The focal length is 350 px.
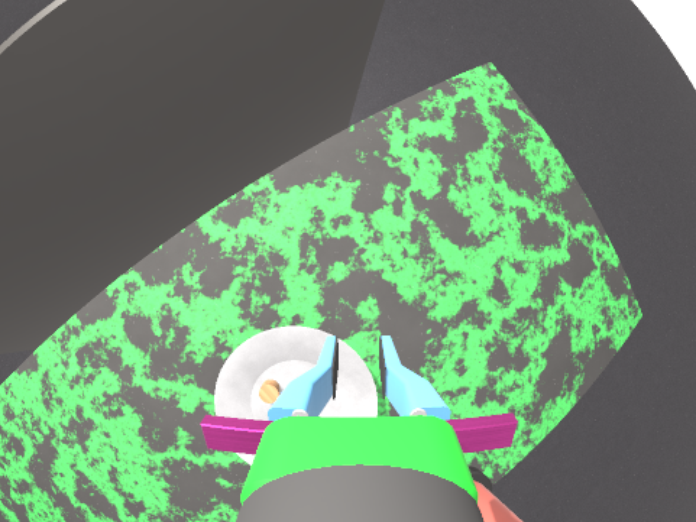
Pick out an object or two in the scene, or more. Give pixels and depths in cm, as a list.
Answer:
- cylinder [269,391]: 33.7 cm
- plate [282,365]: 36.8 cm

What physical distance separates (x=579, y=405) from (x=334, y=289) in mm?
1690

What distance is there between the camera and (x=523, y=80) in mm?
1565

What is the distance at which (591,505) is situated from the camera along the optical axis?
1.32 m

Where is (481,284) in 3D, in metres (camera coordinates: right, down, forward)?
(0.167, 0.029, 0.413)

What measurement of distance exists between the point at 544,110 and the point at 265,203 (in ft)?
5.95

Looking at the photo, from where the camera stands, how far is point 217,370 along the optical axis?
36.1 centimetres

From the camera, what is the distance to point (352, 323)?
387 mm

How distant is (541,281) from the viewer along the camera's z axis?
426mm

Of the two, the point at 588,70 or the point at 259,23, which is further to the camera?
the point at 588,70

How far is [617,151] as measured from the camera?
63.61 inches

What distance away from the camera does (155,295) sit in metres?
0.36

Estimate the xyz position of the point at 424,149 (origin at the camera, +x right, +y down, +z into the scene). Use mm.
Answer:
(99, -145, 426)

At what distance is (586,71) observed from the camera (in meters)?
1.68

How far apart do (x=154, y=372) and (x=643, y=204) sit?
2.47 m

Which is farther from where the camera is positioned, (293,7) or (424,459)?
(293,7)

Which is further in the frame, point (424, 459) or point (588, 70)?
point (588, 70)

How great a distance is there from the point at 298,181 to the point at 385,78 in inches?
51.33
